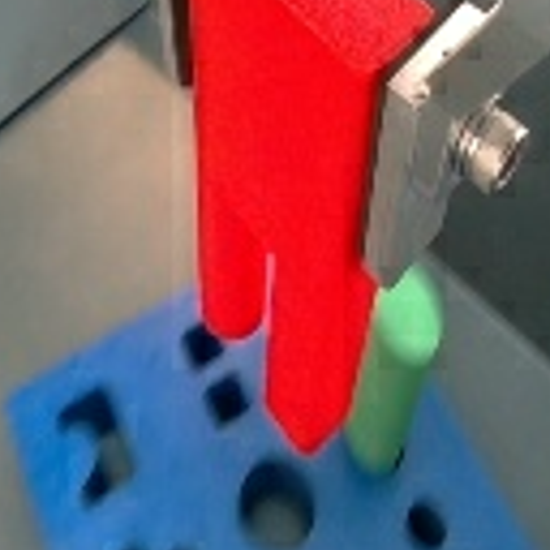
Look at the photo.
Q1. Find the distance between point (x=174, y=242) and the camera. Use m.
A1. approx. 0.504 m

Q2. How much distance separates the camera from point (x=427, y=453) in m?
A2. approx. 0.387 m

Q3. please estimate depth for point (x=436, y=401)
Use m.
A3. approx. 0.401 m

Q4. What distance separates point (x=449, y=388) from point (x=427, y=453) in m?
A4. approx. 0.081 m

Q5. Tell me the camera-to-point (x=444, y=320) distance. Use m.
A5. approx. 0.483 m

